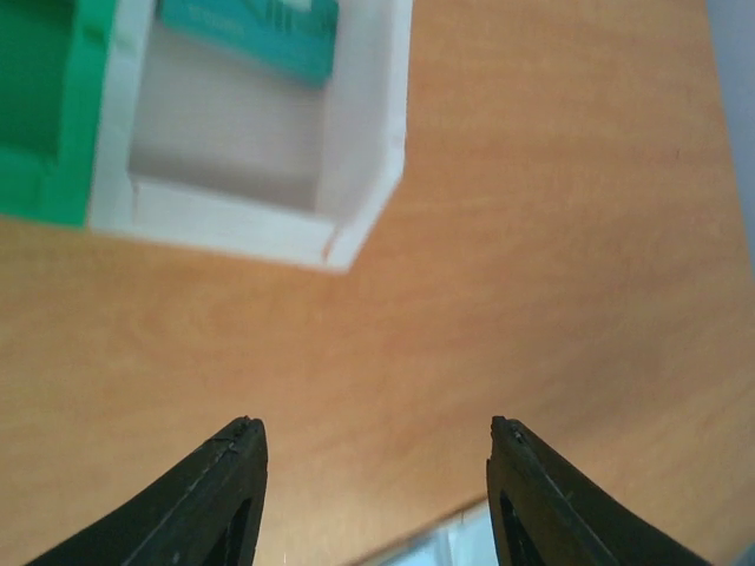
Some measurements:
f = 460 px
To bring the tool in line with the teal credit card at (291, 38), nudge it left.
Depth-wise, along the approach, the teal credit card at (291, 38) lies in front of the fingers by 0.22 m.
